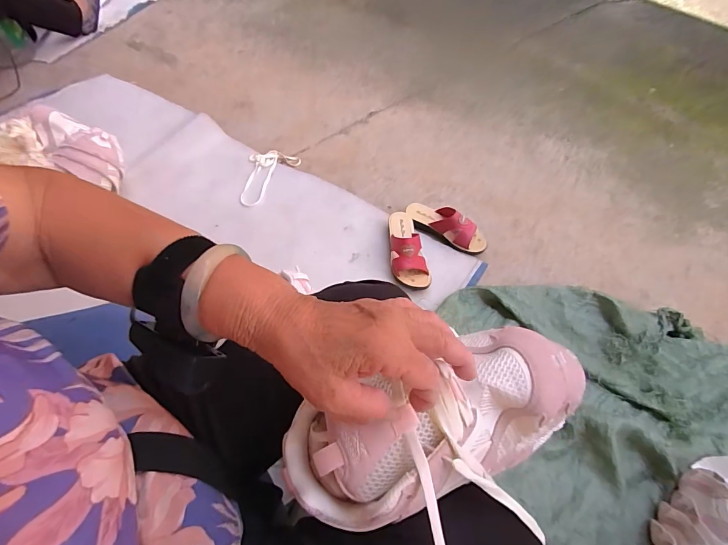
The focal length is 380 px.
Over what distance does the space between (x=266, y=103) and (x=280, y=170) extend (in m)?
0.379

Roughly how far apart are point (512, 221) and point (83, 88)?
1.532m

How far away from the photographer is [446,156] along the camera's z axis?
1.236 meters

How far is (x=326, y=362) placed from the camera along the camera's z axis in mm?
214

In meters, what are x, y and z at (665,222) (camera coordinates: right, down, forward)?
(0.868, -0.145, 1.088)

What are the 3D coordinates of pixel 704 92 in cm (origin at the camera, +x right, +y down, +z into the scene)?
(132.6, -70.0, 147.2)

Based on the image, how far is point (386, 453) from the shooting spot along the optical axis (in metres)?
0.260

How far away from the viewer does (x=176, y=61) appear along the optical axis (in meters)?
1.481

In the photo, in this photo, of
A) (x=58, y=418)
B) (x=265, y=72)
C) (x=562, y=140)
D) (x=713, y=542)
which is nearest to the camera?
(x=58, y=418)

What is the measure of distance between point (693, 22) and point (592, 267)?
161.6 cm

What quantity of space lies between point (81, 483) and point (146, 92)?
1.545m

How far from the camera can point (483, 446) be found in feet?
0.919

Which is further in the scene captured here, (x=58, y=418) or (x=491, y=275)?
(x=491, y=275)

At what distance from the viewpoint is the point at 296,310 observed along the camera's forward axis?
22.8cm

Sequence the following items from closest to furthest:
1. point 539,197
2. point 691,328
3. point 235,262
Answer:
point 235,262, point 691,328, point 539,197

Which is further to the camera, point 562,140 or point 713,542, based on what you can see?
point 562,140

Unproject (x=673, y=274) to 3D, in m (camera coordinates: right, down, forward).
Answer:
(0.797, 0.005, 0.973)

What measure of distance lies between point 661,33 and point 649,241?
4.281 feet

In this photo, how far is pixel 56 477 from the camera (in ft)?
0.581

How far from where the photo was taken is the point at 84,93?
4.403 ft

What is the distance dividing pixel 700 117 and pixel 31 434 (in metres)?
1.977

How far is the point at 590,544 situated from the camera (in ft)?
2.073

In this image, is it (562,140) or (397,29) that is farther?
(397,29)
